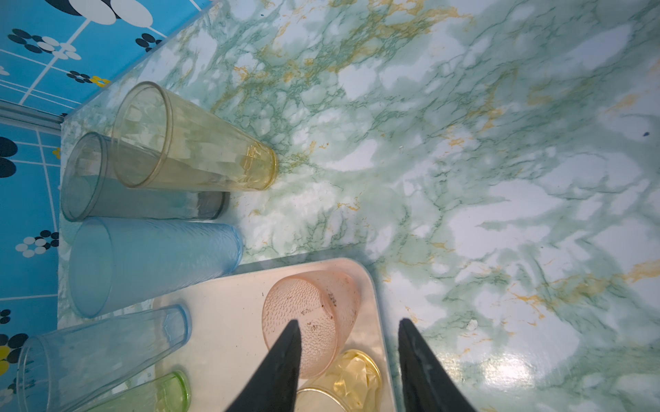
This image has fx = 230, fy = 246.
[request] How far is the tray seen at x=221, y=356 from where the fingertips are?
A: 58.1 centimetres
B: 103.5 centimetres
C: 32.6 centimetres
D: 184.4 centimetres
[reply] C
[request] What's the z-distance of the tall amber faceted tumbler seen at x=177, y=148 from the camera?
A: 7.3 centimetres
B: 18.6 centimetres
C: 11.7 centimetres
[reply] B
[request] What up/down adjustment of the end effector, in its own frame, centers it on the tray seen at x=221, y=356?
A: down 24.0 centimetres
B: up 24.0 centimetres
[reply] A
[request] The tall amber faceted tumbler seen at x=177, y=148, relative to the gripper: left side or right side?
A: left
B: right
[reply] A
